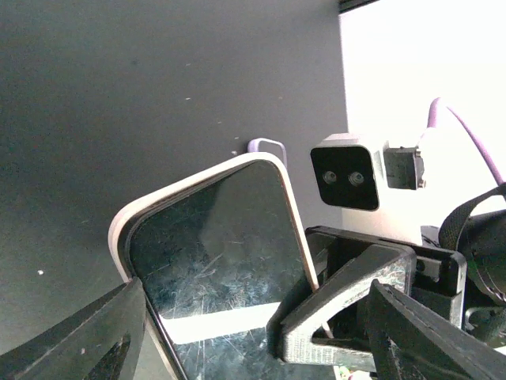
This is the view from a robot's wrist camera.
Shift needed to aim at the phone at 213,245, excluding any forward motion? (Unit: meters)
0.016 metres to the left; 0.004 metres up.
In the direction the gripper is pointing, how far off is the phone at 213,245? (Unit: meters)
Approx. 0.023 metres.
